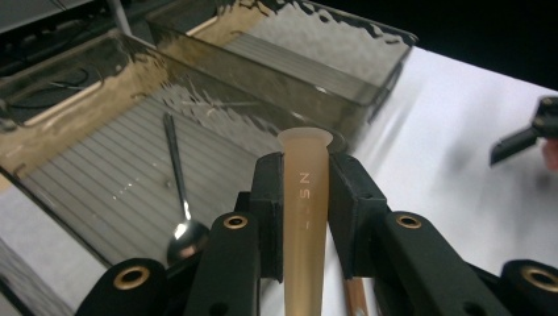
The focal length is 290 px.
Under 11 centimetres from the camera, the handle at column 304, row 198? yes
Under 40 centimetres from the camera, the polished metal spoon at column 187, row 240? yes
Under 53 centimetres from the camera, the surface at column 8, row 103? yes
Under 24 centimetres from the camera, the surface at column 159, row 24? no
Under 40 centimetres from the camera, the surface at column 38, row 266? yes
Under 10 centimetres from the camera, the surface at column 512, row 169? no
